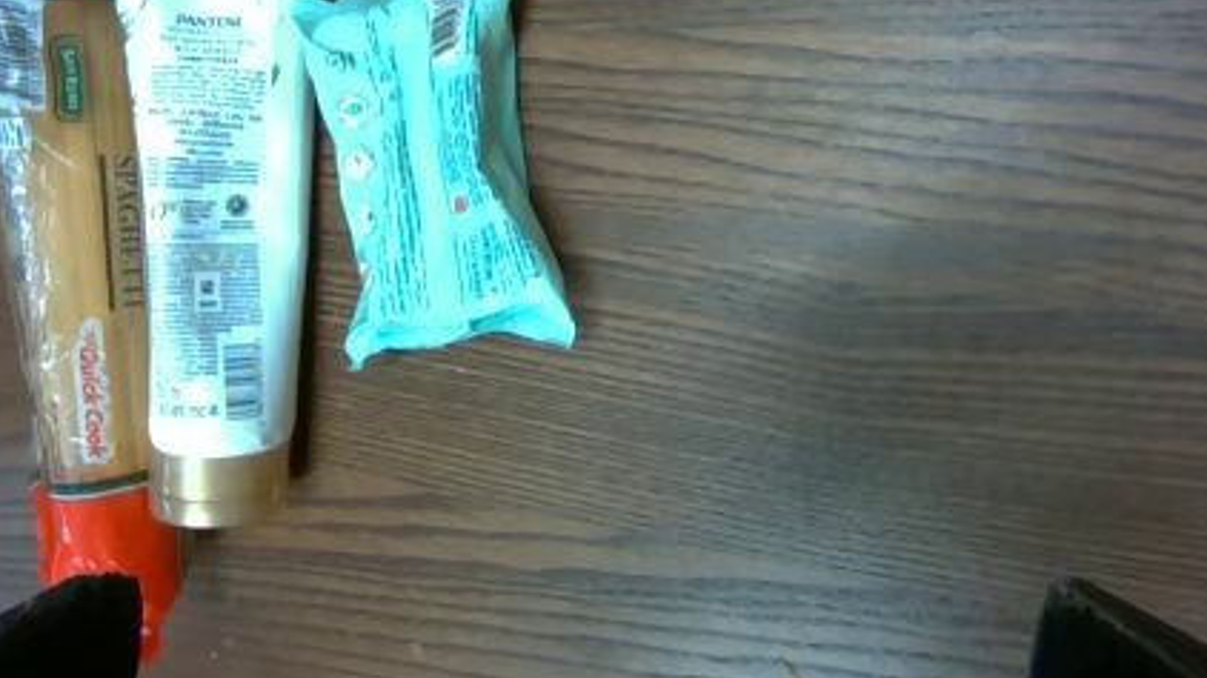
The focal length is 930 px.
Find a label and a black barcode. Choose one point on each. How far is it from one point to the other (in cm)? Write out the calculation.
Label: at (87, 347), depth ≈ 32.2 cm
Black barcode: at (4, 58), depth ≈ 30.9 cm
Offset across the image ≈ 10.0 cm
Depth offset = 32.2 - 30.9 = 1.3 cm
Total distance = sqrt(offset across the image^2 + depth offset^2) = sqrt(10.0^2 + 1.3^2) = 10.1 cm
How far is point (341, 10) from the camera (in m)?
0.31
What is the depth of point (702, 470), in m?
0.30
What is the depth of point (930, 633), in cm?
27.9
